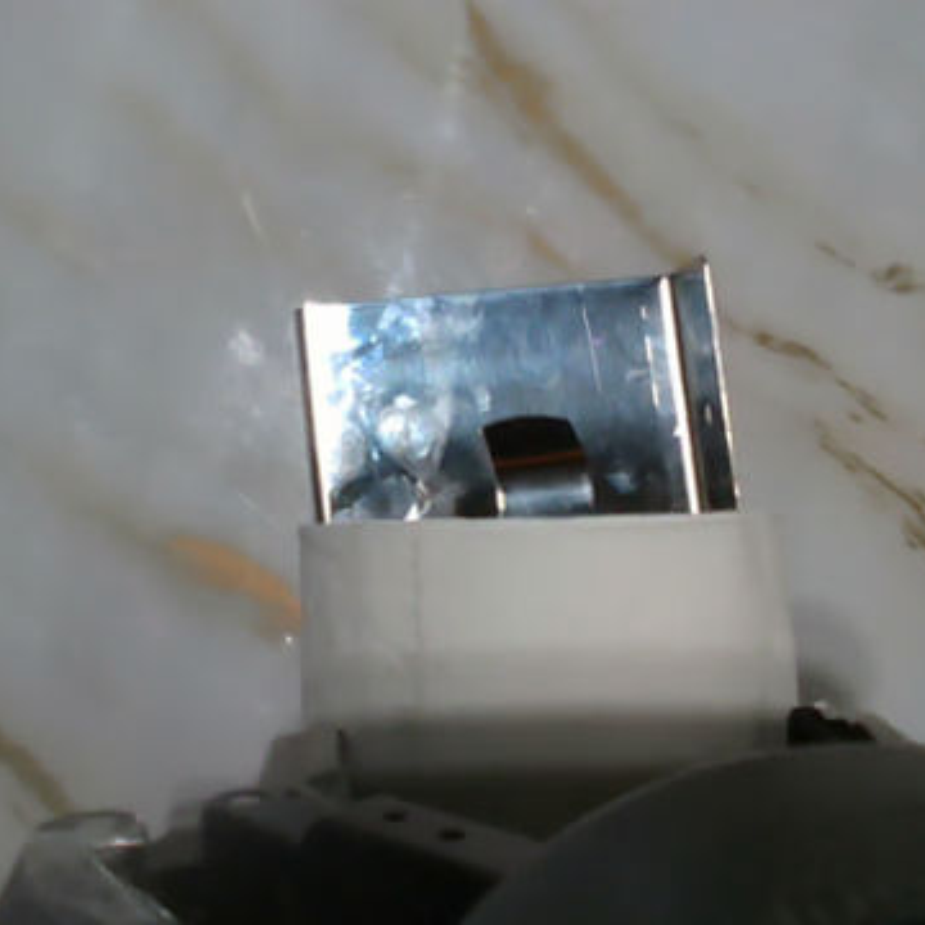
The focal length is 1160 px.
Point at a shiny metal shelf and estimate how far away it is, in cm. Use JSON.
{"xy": [510, 386], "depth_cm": 29.2}
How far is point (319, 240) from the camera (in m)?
0.30
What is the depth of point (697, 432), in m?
0.29
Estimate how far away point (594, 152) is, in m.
0.30
